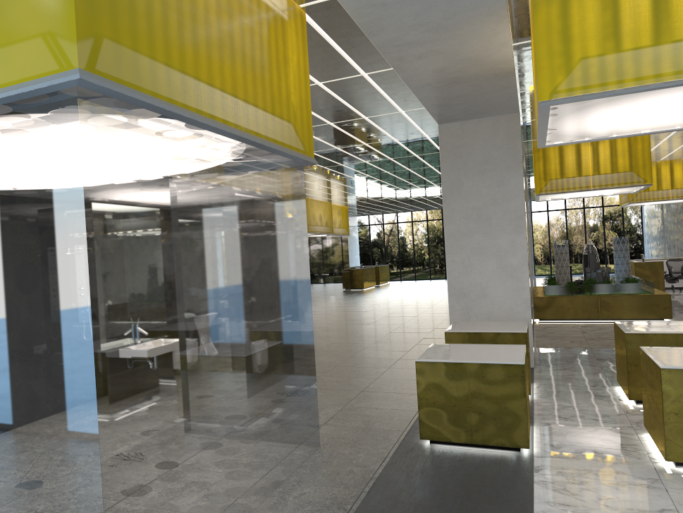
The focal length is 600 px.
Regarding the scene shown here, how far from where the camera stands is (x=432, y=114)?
13.2m

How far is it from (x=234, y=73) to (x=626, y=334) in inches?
300

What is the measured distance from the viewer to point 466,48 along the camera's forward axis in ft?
29.5

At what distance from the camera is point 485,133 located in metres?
14.0

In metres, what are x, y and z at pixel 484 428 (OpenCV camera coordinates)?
(1.74, 2.18, 8.18)

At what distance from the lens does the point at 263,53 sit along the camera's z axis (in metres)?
6.85

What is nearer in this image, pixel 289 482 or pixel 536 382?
pixel 289 482

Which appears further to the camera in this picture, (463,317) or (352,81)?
(463,317)

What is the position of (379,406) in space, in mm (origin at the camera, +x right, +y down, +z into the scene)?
(594, 2541, 10549)

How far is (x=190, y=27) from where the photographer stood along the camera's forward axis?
522 cm

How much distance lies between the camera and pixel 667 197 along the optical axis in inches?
1199

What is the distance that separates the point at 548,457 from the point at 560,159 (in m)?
14.9

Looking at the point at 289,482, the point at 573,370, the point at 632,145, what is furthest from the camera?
the point at 632,145

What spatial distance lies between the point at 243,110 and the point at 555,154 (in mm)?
16868

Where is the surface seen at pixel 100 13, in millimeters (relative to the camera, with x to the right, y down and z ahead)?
(-1653, -1706, 3968)

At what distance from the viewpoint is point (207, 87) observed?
215 inches

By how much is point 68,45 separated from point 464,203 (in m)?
11.3

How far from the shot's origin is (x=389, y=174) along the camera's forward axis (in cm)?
2706

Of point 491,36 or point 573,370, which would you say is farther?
point 573,370

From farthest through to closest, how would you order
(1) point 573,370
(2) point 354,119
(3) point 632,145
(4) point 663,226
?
(4) point 663,226
(3) point 632,145
(2) point 354,119
(1) point 573,370

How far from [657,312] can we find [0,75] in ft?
68.4

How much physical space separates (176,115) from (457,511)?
4692 millimetres

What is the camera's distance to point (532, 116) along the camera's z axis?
17.3 m
